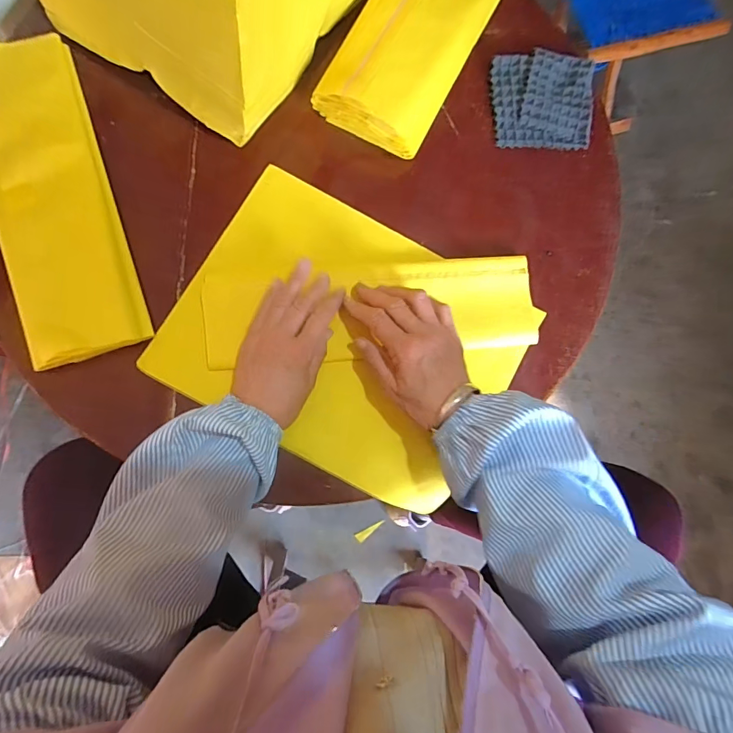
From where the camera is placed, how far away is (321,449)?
1.456ft

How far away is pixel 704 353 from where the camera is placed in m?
1.115

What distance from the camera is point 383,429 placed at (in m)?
0.449

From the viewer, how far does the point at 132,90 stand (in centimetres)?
47.5

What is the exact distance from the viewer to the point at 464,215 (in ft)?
1.625

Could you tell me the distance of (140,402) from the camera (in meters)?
0.462

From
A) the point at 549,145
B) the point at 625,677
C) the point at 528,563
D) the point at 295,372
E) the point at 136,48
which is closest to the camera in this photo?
the point at 625,677

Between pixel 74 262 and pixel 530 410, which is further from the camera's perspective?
pixel 74 262

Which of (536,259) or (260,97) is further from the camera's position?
(536,259)

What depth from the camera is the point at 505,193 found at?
51.2cm

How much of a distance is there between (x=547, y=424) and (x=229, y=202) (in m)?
0.403

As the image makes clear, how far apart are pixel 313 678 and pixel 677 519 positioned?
0.440 metres

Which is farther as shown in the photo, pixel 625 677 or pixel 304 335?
pixel 304 335

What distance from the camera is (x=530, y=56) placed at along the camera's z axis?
536mm

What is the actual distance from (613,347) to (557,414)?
31.99 inches

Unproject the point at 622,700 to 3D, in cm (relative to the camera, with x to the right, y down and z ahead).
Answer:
(15.1, 19.8, 24.9)

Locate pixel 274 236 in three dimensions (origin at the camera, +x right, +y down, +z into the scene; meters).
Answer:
(-0.101, -0.141, 0.454)

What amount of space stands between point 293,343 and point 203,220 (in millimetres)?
195

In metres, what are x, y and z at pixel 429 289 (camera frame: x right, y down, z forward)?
(0.068, -0.084, 0.468)

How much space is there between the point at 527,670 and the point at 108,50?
673 mm

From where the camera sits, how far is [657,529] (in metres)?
0.482

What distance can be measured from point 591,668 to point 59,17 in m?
0.773

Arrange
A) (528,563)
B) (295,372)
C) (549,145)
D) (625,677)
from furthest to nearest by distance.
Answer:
(549,145)
(295,372)
(528,563)
(625,677)
